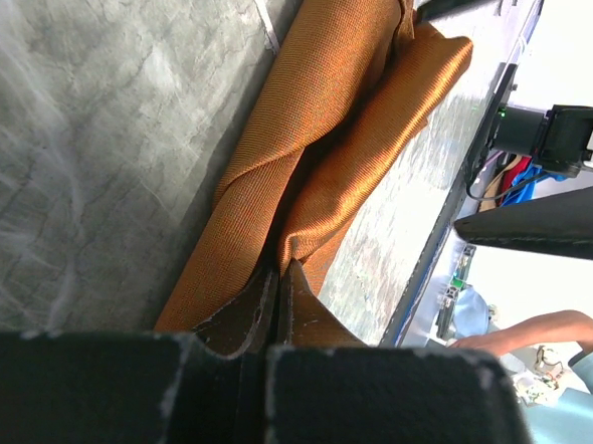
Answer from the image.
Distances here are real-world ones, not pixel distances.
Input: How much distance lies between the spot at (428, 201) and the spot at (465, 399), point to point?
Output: 15.2 in
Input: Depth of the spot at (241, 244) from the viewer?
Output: 4.2 in
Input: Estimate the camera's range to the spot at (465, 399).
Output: 1.2 in
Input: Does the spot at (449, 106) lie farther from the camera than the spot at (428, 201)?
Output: no
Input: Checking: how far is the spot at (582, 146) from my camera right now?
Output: 18.8 in
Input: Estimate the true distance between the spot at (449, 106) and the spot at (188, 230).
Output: 11.7 in
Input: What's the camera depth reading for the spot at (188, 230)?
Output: 4.4 in
